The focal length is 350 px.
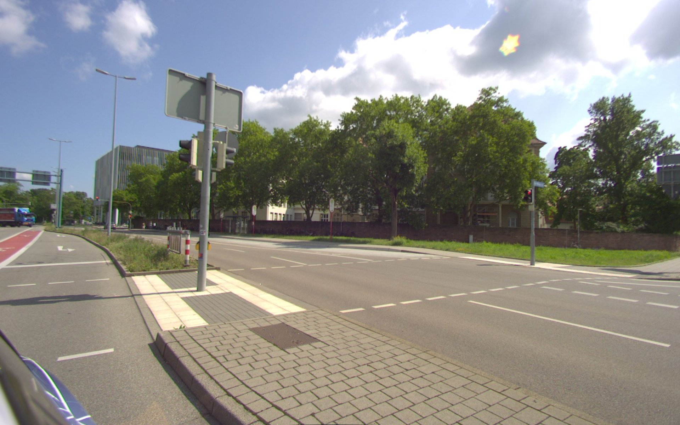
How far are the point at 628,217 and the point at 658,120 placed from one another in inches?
545

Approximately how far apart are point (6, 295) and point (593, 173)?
6749cm

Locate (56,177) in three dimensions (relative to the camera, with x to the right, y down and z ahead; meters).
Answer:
(-35.36, -4.10, 44.88)

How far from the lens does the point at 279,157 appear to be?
48149 millimetres

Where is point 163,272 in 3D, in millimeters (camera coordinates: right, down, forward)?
(-4769, 1654, 9809)

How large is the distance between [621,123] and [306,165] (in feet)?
153

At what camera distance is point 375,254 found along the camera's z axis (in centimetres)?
1821

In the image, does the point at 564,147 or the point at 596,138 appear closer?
the point at 596,138

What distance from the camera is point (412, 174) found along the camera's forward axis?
91.9ft

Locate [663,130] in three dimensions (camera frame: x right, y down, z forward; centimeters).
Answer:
(4408, -1049, 4743)

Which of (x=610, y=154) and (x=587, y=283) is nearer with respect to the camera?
(x=587, y=283)

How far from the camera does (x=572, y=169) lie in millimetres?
67489

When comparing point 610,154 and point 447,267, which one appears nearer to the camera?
point 447,267

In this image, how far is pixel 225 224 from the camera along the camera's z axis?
61.4 meters

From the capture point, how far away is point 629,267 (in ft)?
52.5

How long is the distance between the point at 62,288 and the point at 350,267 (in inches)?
315

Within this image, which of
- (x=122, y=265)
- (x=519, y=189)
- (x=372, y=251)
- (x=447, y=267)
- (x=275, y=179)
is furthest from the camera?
(x=275, y=179)

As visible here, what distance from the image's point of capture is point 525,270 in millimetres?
12620

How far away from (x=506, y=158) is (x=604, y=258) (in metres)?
24.4

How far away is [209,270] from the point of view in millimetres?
10408

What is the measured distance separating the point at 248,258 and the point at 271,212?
60.8 meters

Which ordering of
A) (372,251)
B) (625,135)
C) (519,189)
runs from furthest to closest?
(625,135)
(519,189)
(372,251)

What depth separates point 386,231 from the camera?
4788 centimetres
